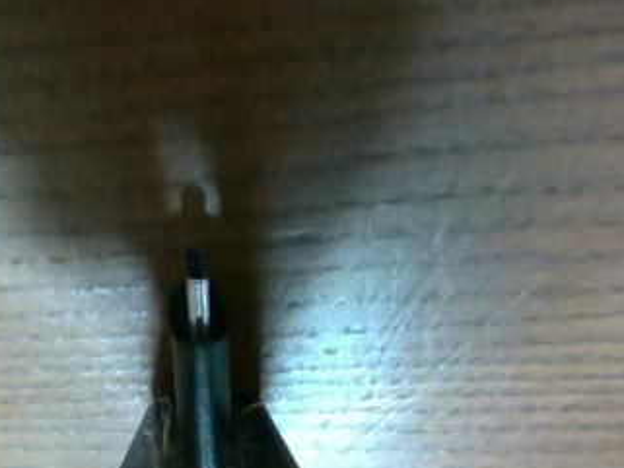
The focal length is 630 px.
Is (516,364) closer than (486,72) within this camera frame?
No

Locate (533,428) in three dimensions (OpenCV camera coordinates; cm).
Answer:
(3.3, 3.0, 10.5)

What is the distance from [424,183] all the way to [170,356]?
1.66 inches

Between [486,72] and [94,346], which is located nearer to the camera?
[486,72]

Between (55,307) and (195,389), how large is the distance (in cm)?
2.2

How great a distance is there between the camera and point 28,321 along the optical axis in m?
0.080

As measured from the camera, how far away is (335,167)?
0.225 ft

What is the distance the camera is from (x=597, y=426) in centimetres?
10.6

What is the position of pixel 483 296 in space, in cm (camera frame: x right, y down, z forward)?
(2.1, 0.8, 8.4)

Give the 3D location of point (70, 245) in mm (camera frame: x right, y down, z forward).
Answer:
(-29, 1, 72)

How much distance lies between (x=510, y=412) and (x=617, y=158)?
4.6 cm

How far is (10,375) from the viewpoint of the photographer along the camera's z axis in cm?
8.8

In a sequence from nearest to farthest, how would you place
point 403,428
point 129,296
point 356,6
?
point 356,6 < point 129,296 < point 403,428

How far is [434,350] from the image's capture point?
0.091m

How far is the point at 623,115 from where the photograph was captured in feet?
0.222

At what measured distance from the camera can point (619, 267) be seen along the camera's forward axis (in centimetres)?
8.2

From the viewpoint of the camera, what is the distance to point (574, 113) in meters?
0.067

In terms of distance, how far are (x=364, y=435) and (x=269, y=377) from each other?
22 millimetres

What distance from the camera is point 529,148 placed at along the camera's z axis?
69 millimetres

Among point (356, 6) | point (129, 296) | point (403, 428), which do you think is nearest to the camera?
point (356, 6)
